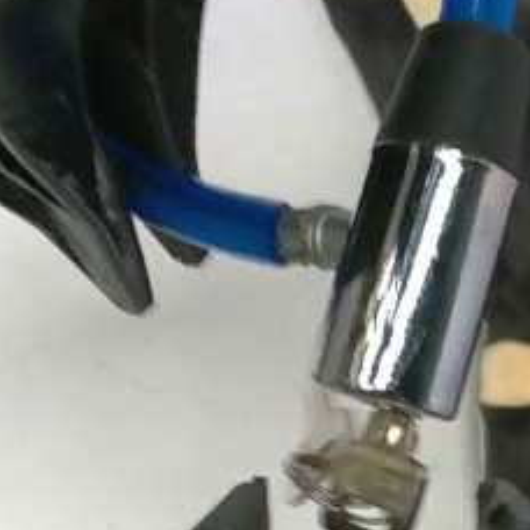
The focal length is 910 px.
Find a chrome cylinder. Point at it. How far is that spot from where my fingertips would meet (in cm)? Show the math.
Where the fingertips would meet: at (374, 498), depth ≈ 14.9 cm
Chrome cylinder: at (419, 259), depth ≈ 13.4 cm
Ahead = object depth − fingertip depth = 13.4 − 14.9 = -1.5 cm
Right of the fingertips ≈ 0.7 cm
Down from the fingertips ≈ -3.7 cm
Total distance = √(ahead² + right² + down²) = √((-1.5)² + 0.7² + (-3.7)²) = 4.1 cm
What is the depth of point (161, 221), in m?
0.178
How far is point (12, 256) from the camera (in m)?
0.415
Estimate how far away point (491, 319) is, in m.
0.493
